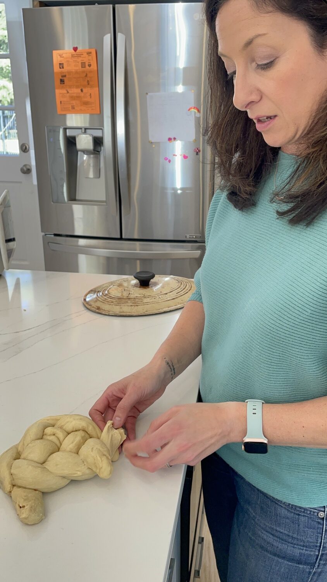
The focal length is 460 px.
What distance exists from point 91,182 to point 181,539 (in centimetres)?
183

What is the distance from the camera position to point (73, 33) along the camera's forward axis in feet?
6.89

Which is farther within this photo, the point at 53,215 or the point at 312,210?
the point at 53,215

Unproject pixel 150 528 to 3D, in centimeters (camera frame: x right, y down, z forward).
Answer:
(-2, 28, 53)

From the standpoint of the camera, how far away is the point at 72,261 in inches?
96.0

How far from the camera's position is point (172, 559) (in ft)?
2.41

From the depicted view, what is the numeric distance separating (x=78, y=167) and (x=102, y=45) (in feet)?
1.89

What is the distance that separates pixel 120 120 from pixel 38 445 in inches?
71.0

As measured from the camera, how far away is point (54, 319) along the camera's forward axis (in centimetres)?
113

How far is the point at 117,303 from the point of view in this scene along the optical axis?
1193mm

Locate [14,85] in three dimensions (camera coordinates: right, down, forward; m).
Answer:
(-0.85, -1.17, 2.61)

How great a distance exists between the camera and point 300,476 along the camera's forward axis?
69 centimetres

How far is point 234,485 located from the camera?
84cm

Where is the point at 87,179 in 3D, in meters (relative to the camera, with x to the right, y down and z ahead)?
(-0.39, -0.57, 2.35)

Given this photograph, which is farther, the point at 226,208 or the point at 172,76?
the point at 172,76

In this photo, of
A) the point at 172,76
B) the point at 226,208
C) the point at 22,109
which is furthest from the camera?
the point at 22,109

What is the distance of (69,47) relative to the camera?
213cm

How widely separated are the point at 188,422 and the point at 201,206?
1733 mm

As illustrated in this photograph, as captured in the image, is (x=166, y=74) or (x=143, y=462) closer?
(x=143, y=462)

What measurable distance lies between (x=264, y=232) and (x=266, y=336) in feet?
0.53

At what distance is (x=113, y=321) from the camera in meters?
1.12

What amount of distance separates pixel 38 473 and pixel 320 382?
40 cm

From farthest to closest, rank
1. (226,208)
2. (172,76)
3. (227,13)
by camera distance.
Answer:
(172,76) → (226,208) → (227,13)
